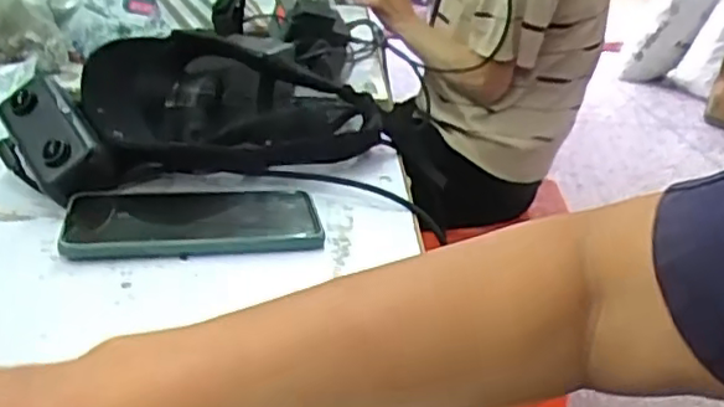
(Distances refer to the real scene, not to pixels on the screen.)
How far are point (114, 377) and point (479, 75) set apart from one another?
885 millimetres

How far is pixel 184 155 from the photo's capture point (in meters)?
0.531

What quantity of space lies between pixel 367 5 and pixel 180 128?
679 millimetres

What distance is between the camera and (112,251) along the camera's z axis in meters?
0.445

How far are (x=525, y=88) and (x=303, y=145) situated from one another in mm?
626

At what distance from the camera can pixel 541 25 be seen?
1.046m

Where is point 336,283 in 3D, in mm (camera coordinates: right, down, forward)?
(-11, 33, 310)

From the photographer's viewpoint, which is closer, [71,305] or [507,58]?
[71,305]

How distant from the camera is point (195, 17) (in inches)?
39.32

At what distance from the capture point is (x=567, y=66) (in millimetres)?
1120

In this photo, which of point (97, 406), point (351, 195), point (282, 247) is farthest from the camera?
point (351, 195)

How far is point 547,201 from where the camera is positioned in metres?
1.314

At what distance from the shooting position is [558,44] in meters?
1.097

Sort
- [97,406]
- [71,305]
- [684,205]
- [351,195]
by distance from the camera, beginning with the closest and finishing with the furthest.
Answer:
[97,406], [684,205], [71,305], [351,195]

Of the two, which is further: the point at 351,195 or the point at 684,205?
the point at 351,195

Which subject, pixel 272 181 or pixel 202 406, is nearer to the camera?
pixel 202 406

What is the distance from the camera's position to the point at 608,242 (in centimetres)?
31.3

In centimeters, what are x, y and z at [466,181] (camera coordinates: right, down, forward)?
(15.9, -3.3, 113.3)

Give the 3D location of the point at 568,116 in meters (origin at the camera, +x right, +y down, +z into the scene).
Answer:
(0.317, -0.134, 1.148)

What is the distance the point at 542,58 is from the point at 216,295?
2.569 ft

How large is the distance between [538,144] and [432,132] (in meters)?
0.164

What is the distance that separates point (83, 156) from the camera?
19.40 inches

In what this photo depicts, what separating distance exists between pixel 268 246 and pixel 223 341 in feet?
0.641
